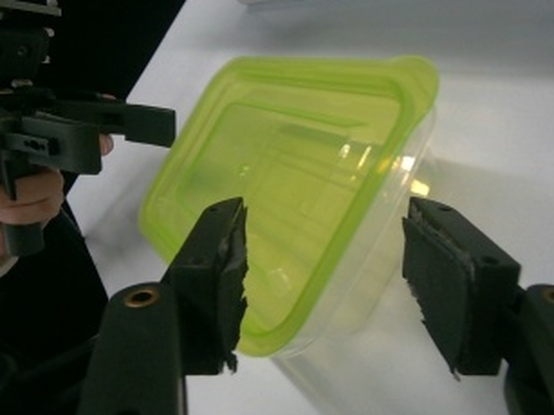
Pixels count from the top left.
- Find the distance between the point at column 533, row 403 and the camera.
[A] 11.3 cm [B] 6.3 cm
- [B]
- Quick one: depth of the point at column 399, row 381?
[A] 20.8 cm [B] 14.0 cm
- [B]
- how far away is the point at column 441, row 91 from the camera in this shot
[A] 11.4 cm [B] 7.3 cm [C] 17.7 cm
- [C]
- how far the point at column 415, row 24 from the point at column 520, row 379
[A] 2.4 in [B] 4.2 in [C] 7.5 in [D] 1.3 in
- [C]
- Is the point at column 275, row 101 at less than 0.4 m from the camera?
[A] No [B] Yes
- [B]
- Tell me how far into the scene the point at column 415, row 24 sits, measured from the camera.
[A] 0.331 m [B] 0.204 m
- [B]
